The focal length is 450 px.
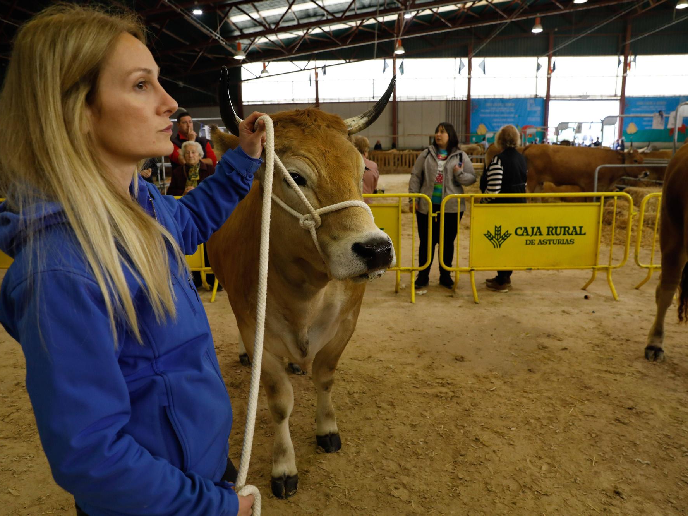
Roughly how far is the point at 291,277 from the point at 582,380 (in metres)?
2.75

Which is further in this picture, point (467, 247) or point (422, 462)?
point (467, 247)

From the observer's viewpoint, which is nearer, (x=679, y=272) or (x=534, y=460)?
(x=534, y=460)

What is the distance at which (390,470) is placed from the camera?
270cm

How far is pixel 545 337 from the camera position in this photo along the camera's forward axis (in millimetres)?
4559

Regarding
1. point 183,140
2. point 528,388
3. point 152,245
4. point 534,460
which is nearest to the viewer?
point 152,245

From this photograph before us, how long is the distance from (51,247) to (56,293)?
10cm

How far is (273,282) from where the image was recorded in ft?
7.87

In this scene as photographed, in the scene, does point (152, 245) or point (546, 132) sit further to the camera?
point (546, 132)

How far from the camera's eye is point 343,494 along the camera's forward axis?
253cm

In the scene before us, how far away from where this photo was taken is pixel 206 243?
491 centimetres

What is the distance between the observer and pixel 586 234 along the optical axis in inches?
227

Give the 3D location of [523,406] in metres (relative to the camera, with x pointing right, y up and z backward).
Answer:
(1.30, -1.08, -3.34)

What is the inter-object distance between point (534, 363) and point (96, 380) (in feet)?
12.8

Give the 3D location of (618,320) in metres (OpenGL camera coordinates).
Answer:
(2.94, -0.67, -4.95)

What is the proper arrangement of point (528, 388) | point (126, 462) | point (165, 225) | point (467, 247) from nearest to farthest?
1. point (126, 462)
2. point (165, 225)
3. point (528, 388)
4. point (467, 247)

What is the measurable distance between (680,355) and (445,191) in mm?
2944

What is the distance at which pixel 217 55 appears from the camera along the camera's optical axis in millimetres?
23814

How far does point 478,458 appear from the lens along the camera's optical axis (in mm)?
2780

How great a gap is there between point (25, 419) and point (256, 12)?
62.4ft

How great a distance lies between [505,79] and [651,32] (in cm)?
763

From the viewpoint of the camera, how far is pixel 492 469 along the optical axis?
8.83 feet

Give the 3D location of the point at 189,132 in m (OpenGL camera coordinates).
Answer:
(-2.13, 1.73, -6.22)
